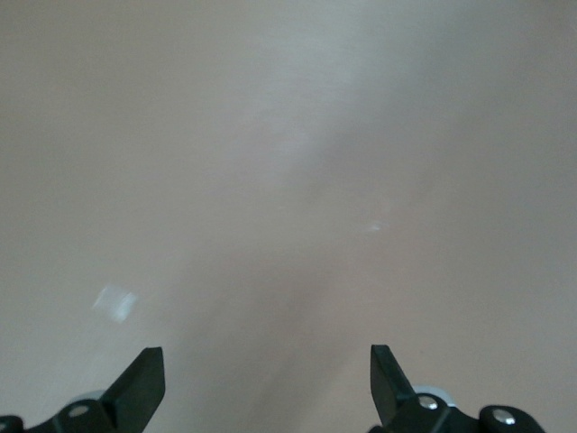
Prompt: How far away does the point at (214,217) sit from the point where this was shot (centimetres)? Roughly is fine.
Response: Looks like 31 centimetres.

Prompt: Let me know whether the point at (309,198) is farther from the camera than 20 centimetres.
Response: Yes

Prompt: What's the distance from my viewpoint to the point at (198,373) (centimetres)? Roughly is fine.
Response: It's roughly 32 centimetres from the lens.

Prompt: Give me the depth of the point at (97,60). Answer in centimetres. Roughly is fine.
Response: It's roughly 30 centimetres from the lens.

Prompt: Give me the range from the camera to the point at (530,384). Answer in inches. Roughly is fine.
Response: The camera is 14 inches from the point at (530,384).

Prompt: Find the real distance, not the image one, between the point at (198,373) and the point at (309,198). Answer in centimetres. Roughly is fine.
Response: 19 centimetres or so.

